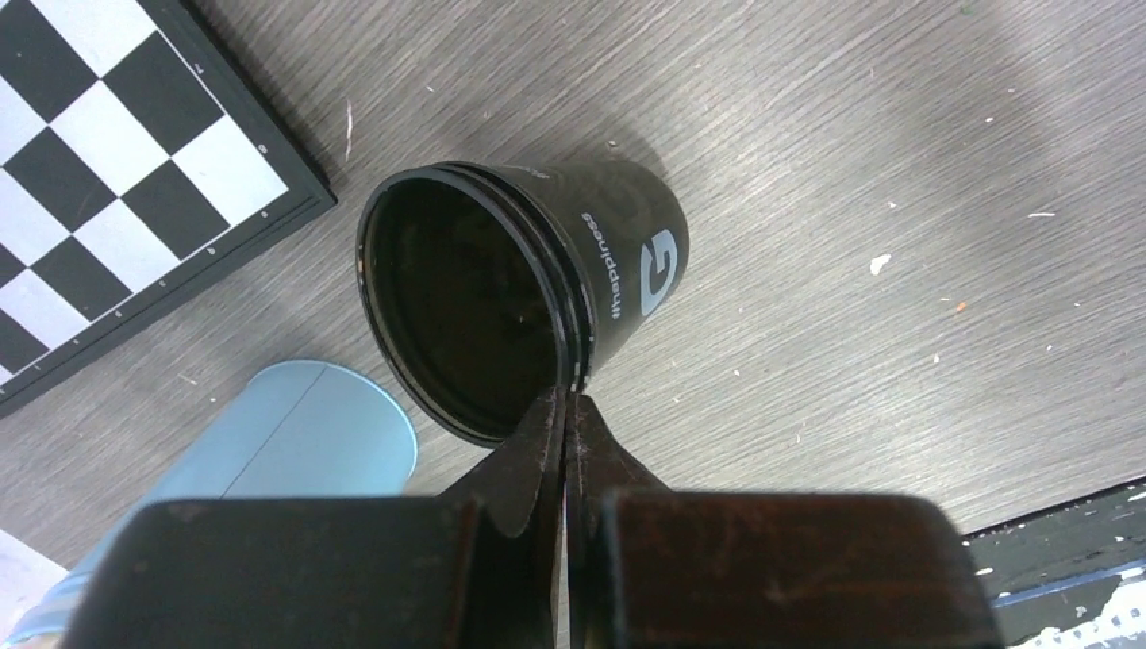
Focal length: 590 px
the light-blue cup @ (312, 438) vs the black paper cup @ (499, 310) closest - The black paper cup.
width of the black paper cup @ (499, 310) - 7 cm.
